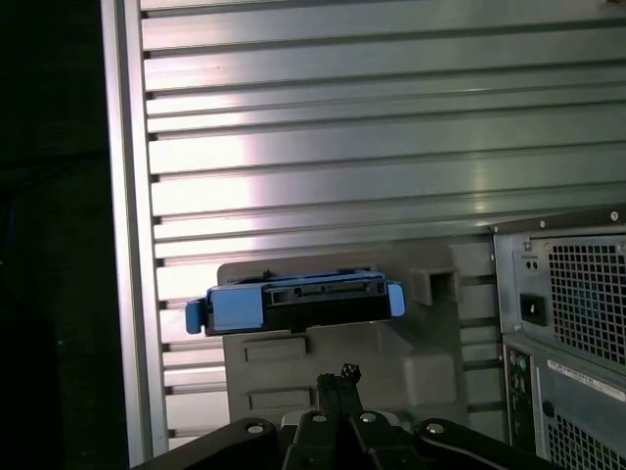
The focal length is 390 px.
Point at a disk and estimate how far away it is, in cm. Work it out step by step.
Pixel: (293, 303)
Edges: (185, 312), (403, 295)
Span in pixels = √((403 − 185)² + (312 − 295)²) = 219 px
Real span ≈ 11.2 cm
Depth = focal length × real span / span in pixels = 390 × 11.2 / 219 = 19.9 cm
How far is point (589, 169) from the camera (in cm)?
36.8
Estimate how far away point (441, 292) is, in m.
0.345
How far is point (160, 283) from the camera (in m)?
0.361
